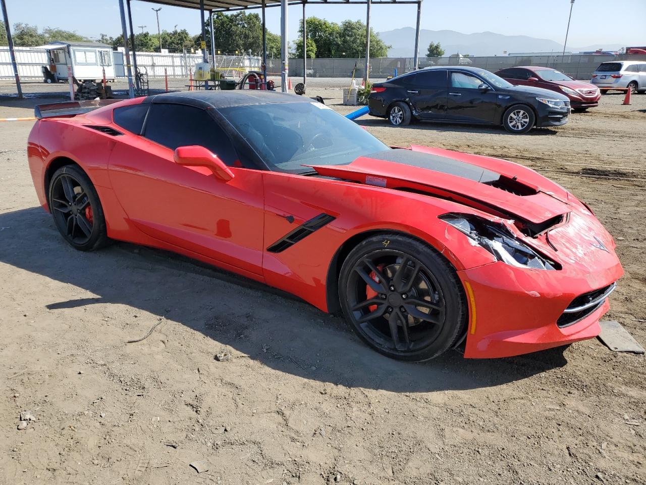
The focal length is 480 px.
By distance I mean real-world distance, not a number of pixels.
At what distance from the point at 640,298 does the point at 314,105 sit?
2.89 meters

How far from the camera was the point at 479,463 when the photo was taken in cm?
203

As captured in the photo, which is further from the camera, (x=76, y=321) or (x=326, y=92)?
(x=326, y=92)

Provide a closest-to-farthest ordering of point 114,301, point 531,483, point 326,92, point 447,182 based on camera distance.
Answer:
1. point 531,483
2. point 447,182
3. point 114,301
4. point 326,92

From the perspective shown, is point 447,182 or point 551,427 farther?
point 447,182

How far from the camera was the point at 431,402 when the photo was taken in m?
2.41

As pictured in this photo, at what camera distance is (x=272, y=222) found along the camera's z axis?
3.00m

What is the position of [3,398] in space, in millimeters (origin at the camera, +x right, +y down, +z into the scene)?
(-1601, 782, 2406)

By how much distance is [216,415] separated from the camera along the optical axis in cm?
231

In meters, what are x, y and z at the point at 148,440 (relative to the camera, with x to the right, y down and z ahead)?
(-0.78, 0.89, 2.15)

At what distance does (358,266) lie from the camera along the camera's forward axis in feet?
8.91

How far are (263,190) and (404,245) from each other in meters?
1.01

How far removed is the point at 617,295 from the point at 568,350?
1.03 metres

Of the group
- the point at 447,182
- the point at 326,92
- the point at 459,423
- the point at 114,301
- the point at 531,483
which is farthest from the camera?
the point at 326,92

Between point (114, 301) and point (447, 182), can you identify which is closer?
point (447, 182)

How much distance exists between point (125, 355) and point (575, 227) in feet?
9.02

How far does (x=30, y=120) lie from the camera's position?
13727mm

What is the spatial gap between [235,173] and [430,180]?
1.26 metres

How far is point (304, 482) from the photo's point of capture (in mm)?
1939

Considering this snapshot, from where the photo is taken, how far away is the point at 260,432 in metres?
2.21

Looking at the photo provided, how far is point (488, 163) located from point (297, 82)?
1440 inches

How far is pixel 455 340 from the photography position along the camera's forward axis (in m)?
2.50

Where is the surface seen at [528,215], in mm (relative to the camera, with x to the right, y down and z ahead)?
(1127, -148, 2641)
